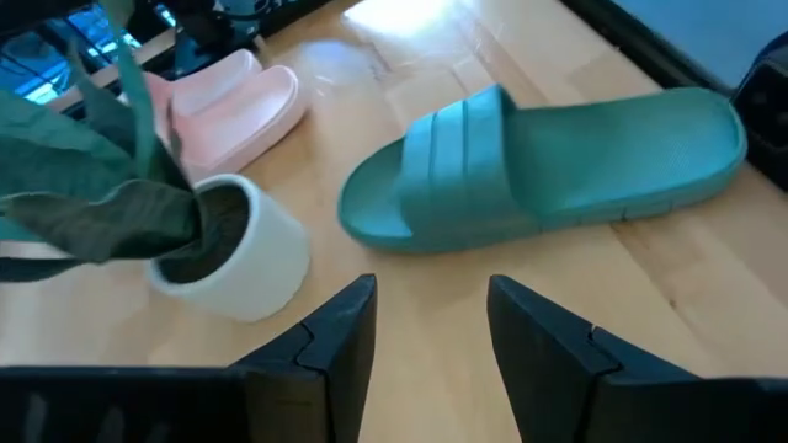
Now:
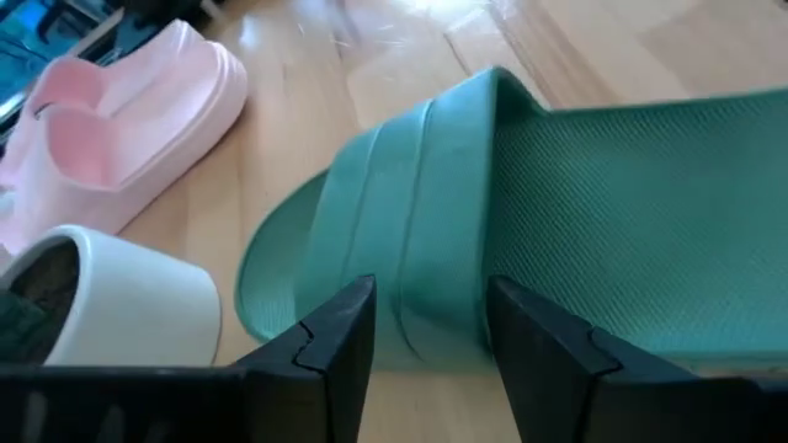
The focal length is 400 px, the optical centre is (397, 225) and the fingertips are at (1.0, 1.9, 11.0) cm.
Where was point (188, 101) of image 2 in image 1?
[262, 107]
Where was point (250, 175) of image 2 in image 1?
[316, 156]
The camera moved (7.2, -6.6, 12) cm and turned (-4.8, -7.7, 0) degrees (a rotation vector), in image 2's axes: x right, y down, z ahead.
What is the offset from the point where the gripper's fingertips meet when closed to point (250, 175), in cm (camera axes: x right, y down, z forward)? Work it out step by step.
Same point in image 1: (316, 156)
Lens distortion: small
Without the rotation = (316, 156) rotated by (4.8, 7.7, 0) degrees = (370, 122)
Disparity in x = 370 − 250 = 120 px
Pixels from centre = 370 − 397 = -27 px
Depth = (focal length × move right − pixels from centre × move ahead) / disparity = (400 × 7.2 − (-27) × 12) / 120 = (2880 − (-324)) / 120 = 3204 / 120 = 26.7 cm
Right of the camera = (x − centre x) × depth / focal length = (250 − 397) × 26.7 / 400 = -9.8 cm
Down from the camera = (y − centre y) × depth / focal length = (175 − 225) × 26.7 / 400 = -3.3 cm
From the fingertips = (right, down, depth) − fingertips = (-9.8, -3.3, 26.7) − (1.0, 1.9, 11.0) = (-10.8, -5.2, 15.7) cm
Is that point where the fingertips would close? no
